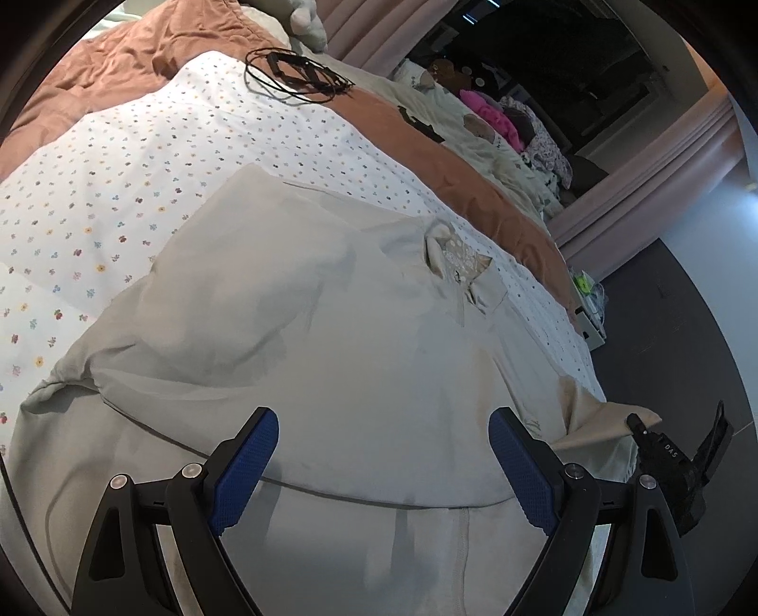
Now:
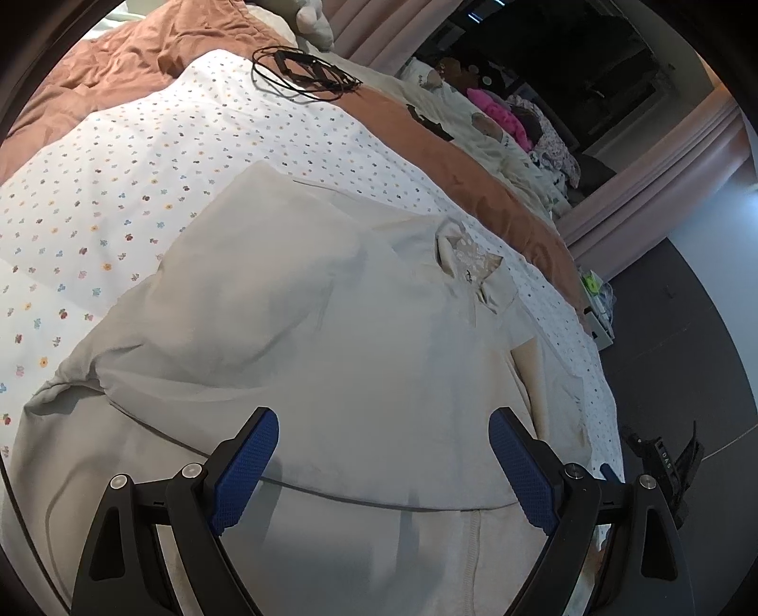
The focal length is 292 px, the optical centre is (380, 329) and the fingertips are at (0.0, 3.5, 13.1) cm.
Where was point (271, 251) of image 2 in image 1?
[260, 252]
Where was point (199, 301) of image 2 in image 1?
[190, 301]
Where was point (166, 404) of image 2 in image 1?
[159, 403]
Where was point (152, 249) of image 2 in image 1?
[145, 251]
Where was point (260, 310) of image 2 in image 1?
[251, 310]
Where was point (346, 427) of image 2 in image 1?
[337, 425]
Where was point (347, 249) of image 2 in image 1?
[336, 250]
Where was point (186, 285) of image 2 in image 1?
[178, 286]
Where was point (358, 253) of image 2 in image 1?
[347, 254]
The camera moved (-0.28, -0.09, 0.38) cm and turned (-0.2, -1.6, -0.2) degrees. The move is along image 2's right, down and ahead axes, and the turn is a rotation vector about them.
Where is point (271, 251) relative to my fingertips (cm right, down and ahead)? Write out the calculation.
Match in image 1: (260, 252)
Lens distortion: small
Without the rotation = (260, 252) rotated by (0.2, 1.6, 0.2) degrees = (270, 251)
Parallax in x = 270 − 271 = -1 px, too small to triangulate
Depth by eye ≈ 22.0 cm
Right of the camera ≈ -8.9 cm
Down from the camera ≈ -6.4 cm
From the fingertips = (right, down, depth) − fingertips = (-8.9, -6.4, 22.0) − (0.0, 3.5, 13.1) = (-8.9, -9.9, 8.9) cm
Between the fingers? no
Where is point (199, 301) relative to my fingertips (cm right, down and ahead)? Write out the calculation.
Match in image 1: (190, 301)
Lens distortion: too large to triangulate
Depth by eye ≈ 16.0 cm
Right of the camera ≈ -11.6 cm
Down from the camera ≈ -1.8 cm
From the fingertips = (right, down, depth) − fingertips = (-11.6, -1.8, 16.0) − (0.0, 3.5, 13.1) = (-11.6, -5.3, 2.9) cm
Between the fingers? no
